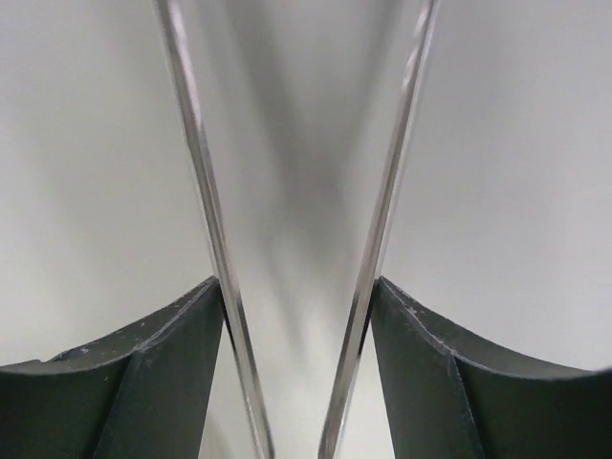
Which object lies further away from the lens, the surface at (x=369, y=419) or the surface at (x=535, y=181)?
the surface at (x=369, y=419)

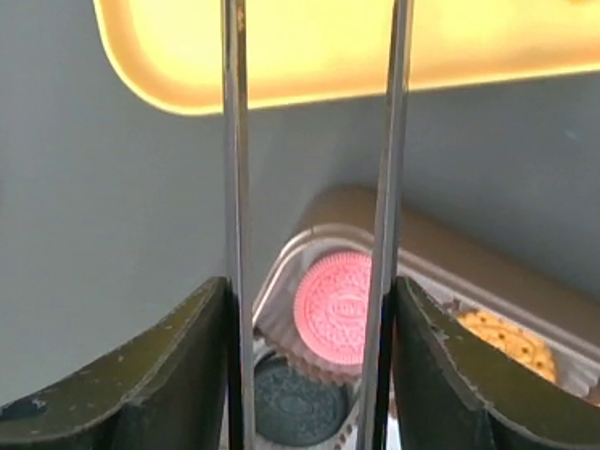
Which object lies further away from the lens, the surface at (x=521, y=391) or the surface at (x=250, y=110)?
the surface at (x=250, y=110)

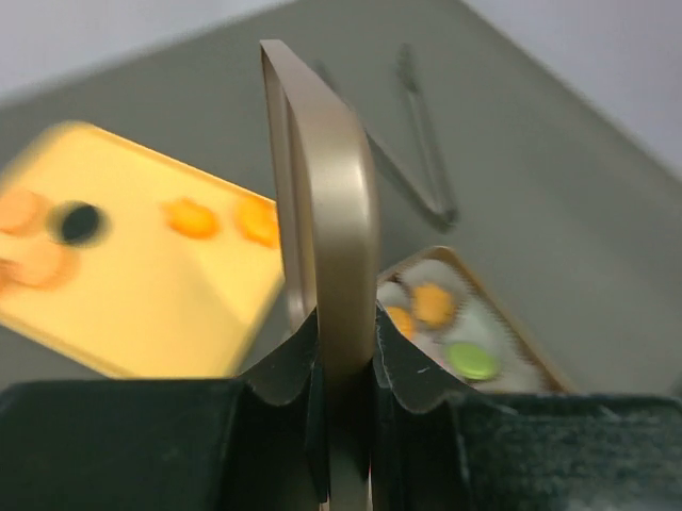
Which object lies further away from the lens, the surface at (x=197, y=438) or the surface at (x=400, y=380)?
the surface at (x=400, y=380)

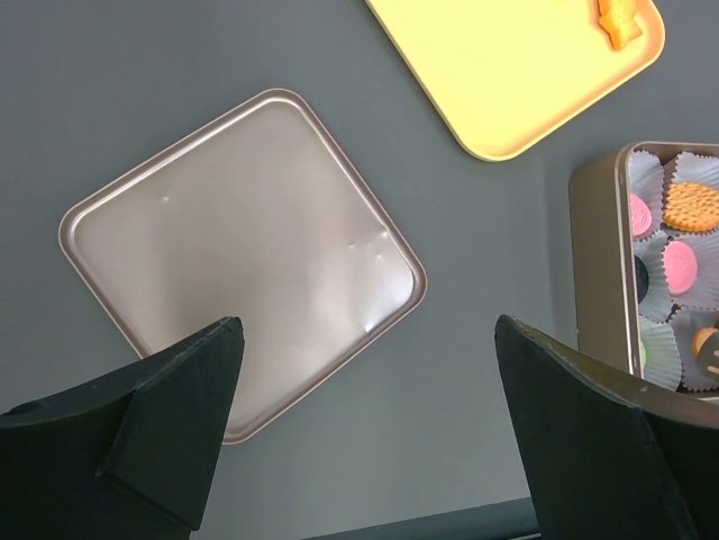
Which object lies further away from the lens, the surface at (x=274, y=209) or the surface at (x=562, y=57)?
the surface at (x=562, y=57)

